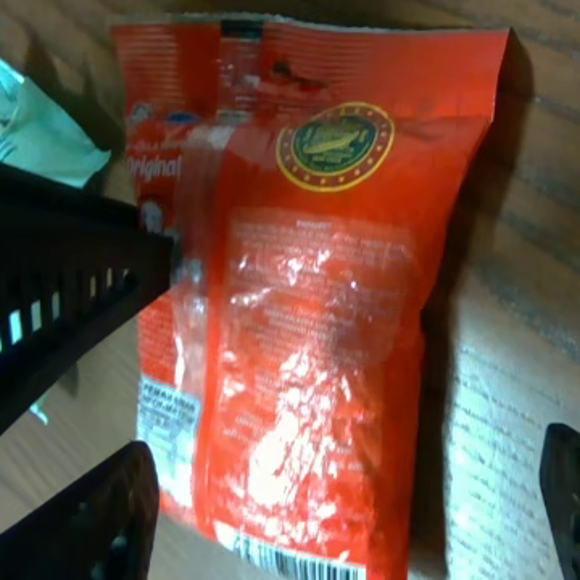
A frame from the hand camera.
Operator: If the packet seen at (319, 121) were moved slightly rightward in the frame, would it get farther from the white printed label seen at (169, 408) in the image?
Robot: Yes.
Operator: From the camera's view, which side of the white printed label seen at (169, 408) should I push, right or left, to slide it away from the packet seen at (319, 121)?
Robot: Right.
